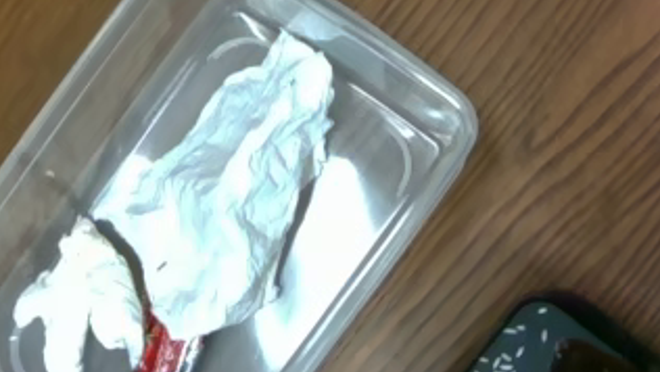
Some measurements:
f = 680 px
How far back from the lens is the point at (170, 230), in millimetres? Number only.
400
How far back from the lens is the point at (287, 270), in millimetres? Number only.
418
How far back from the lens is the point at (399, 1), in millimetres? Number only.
421
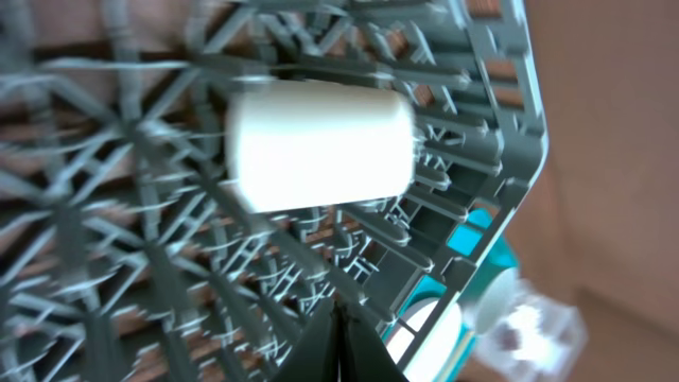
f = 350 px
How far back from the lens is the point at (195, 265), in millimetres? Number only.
244
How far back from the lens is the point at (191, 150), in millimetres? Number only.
208
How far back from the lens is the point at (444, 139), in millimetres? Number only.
372
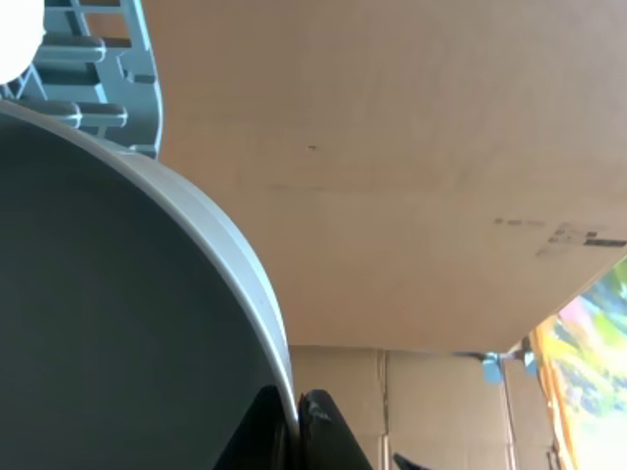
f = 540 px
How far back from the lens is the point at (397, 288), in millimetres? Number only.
1040
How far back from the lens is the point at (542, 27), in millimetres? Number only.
513
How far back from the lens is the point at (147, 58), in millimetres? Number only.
372
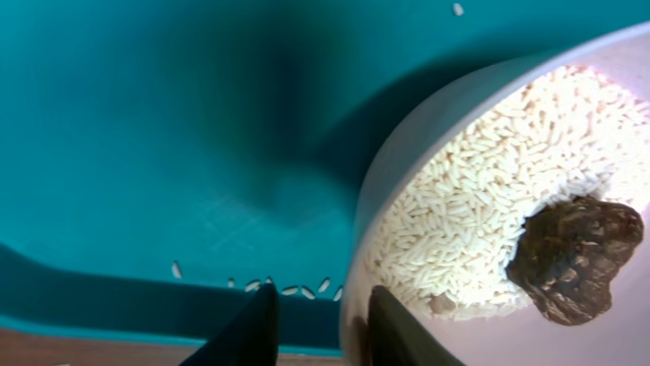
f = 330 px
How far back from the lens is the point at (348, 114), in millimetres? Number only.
105
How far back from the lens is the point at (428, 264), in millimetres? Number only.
112
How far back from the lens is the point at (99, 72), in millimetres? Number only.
95
